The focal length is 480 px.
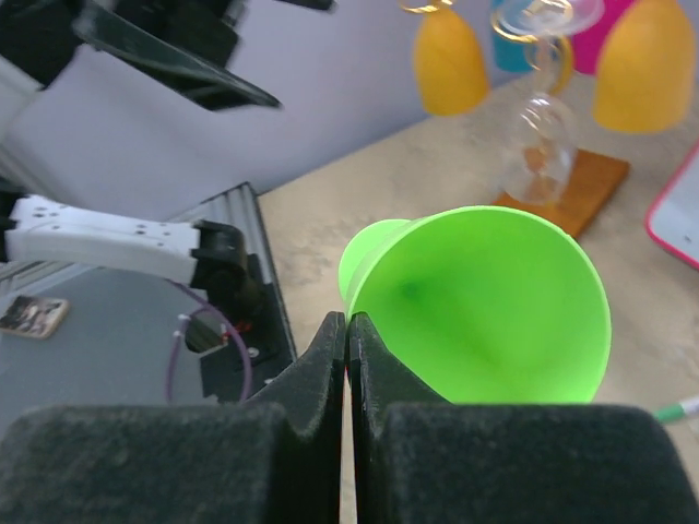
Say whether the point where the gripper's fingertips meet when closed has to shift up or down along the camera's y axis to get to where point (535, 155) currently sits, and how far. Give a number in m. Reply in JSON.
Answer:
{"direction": "up", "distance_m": 0.114}

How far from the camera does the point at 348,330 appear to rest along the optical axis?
0.413 feet

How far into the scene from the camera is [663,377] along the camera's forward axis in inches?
18.56

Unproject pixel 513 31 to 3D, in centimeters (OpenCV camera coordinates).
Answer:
(12.0, -16.8, 34.5)

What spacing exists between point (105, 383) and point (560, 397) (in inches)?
27.77

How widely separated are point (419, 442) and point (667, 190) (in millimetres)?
614

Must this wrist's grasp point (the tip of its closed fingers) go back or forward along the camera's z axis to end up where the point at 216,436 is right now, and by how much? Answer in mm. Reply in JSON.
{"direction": "back", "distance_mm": 117}

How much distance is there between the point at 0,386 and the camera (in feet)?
2.496

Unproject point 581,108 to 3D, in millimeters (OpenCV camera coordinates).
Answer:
(369, -244, 751)

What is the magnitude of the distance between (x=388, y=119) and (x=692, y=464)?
0.686 metres

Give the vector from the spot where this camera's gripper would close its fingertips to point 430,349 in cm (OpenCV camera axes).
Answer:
(3.5, 2.0, 5.1)

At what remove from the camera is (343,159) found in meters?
0.861

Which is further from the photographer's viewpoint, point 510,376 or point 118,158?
point 118,158

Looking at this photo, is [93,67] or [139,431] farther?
[93,67]

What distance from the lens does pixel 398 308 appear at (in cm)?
21.0

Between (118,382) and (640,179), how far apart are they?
78.5 centimetres

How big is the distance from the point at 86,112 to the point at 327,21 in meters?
0.397

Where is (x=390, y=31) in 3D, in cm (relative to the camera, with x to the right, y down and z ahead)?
(6.6, -37.5, 77.2)

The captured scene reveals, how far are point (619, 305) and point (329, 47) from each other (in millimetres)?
569

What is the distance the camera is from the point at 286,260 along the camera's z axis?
2.449 ft

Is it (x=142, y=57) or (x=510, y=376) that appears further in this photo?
(x=142, y=57)

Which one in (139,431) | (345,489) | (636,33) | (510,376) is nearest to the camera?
(139,431)

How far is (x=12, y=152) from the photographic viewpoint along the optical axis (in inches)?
29.16

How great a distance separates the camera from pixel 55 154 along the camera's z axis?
2.500 feet

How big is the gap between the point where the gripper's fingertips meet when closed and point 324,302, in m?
0.522

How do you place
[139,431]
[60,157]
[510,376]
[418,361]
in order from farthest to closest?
[60,157] → [418,361] → [510,376] → [139,431]

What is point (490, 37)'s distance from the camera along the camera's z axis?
32.51 inches
